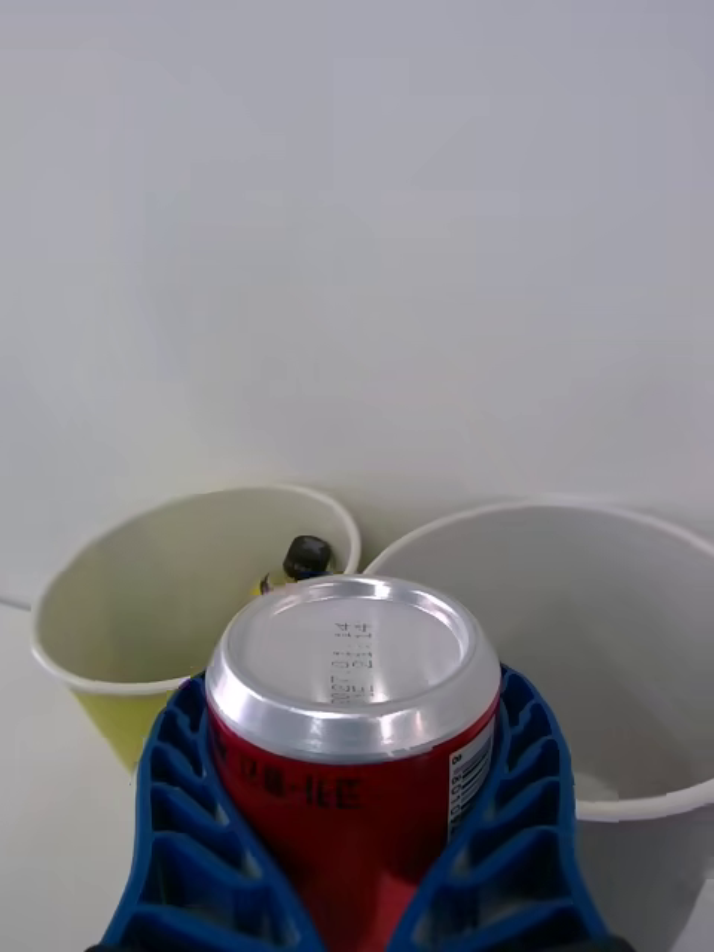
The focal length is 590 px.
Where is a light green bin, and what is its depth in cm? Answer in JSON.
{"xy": [118, 625], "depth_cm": 40.9}
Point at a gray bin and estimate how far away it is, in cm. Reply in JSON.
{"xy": [625, 625], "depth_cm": 35.5}
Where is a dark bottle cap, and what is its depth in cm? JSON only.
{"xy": [307, 557], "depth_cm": 39.8}
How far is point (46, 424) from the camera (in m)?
0.523
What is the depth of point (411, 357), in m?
0.366
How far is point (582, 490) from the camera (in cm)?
36.1
